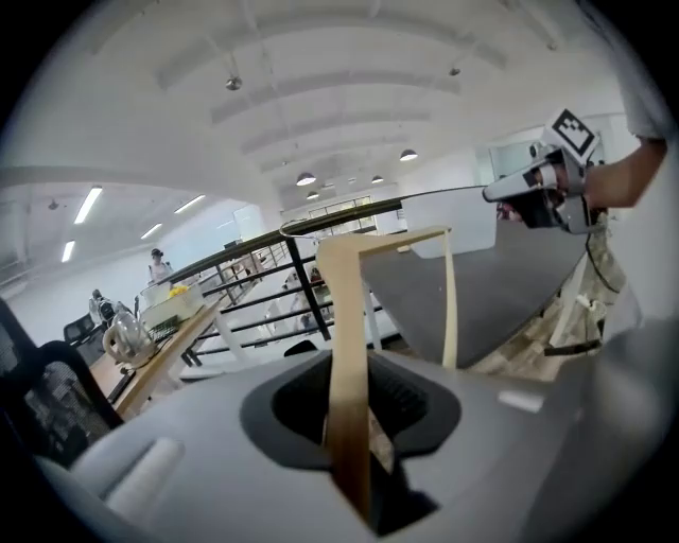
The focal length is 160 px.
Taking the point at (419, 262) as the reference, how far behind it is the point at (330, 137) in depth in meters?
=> ~3.30 m
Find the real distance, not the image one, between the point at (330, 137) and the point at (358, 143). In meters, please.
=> ~1.11 m
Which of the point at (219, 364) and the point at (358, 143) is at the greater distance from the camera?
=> the point at (358, 143)
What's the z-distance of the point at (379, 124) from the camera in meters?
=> ~3.66 m
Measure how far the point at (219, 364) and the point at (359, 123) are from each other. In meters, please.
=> ~5.73 m
